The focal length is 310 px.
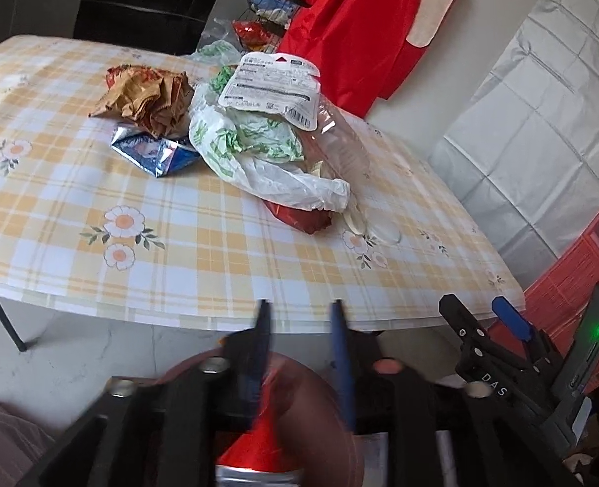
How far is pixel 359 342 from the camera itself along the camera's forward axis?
0.306 feet

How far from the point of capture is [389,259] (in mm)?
393

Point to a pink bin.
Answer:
[334, 436]

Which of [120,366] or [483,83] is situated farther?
[483,83]

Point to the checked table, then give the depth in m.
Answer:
(54, 221), 0.198 m

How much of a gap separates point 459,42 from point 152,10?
5.837 ft

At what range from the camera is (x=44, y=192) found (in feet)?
0.678

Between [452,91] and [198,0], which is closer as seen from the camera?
[452,91]

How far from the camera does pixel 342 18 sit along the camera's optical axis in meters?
0.549

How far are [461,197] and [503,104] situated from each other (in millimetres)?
349

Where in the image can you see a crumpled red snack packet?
(258, 459)

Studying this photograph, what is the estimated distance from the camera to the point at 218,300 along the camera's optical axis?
0.238 metres

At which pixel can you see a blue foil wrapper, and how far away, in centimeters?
(152, 150), 30.4 centimeters

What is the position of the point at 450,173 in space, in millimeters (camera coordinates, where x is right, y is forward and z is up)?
(508, 920, 230)

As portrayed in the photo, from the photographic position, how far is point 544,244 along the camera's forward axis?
75.1 centimetres

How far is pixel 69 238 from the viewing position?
19.8 centimetres

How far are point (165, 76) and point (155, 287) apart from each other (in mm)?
259

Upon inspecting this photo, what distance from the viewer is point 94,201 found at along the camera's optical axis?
233 millimetres

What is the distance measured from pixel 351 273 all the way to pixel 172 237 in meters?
0.195

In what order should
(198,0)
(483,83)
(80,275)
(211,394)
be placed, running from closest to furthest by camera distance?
(211,394)
(80,275)
(483,83)
(198,0)

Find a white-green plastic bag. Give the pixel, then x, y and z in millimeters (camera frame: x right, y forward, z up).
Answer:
(251, 148), at (-45, 271, 88)

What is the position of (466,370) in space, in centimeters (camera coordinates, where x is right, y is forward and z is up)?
(11.6, 17.6, -9.0)
